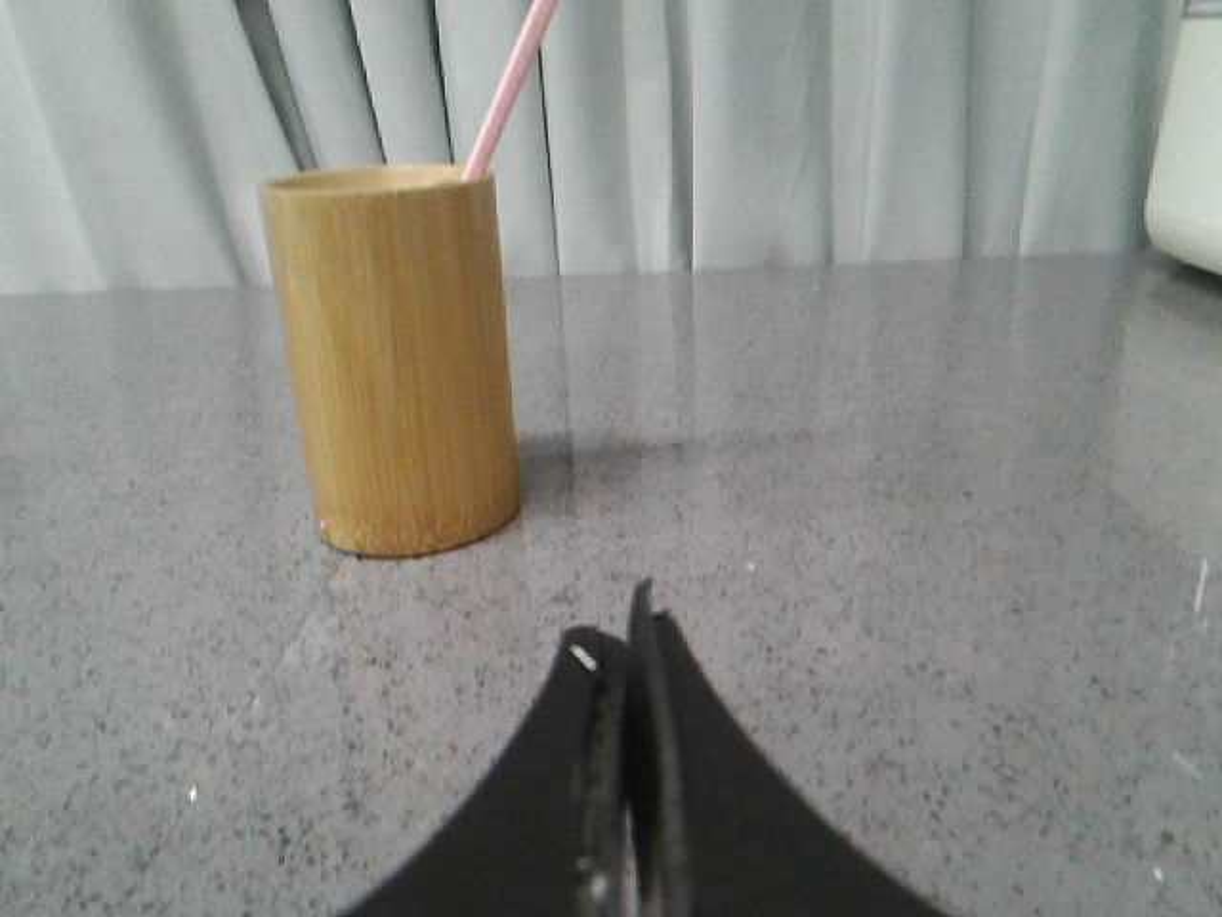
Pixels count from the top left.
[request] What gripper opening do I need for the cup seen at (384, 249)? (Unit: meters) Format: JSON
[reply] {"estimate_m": 0.076}
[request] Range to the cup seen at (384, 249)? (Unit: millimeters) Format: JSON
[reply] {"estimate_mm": 305}
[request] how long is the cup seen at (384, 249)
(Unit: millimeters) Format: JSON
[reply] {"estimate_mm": 152}
